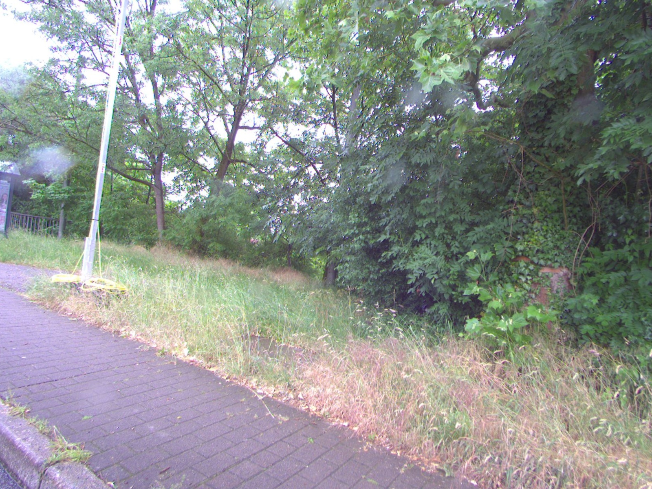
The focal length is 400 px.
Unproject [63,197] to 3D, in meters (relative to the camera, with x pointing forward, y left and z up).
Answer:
(17.33, 10.82, 1.84)

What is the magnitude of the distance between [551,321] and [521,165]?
1727 mm

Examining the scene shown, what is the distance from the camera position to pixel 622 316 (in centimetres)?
352

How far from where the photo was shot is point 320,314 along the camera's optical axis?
5809 mm

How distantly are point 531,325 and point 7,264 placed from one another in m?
11.9

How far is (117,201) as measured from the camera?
16.8 meters

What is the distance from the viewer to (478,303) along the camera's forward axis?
4789 millimetres

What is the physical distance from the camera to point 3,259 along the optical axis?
10.5 m

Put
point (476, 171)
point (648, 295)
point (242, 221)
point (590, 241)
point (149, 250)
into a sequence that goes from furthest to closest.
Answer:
point (149, 250) > point (242, 221) > point (476, 171) > point (590, 241) > point (648, 295)

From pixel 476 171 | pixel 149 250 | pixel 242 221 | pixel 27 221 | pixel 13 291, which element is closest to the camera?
pixel 476 171

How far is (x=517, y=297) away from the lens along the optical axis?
3.60m

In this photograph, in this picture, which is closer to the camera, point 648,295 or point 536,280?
point 648,295

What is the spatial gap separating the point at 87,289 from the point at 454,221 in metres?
4.88

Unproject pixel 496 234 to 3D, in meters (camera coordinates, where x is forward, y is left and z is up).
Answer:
(4.10, -1.78, 0.10)

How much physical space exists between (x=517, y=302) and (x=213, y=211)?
11911mm

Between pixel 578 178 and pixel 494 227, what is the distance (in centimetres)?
96

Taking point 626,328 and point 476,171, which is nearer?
point 626,328

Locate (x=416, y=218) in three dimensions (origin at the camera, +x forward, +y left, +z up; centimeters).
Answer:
(462, -105, 29)

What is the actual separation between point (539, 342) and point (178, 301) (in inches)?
194

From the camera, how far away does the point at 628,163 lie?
2906 millimetres

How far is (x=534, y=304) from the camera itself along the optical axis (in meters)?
3.99

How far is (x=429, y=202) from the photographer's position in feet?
14.2

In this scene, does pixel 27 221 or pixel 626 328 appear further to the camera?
pixel 27 221
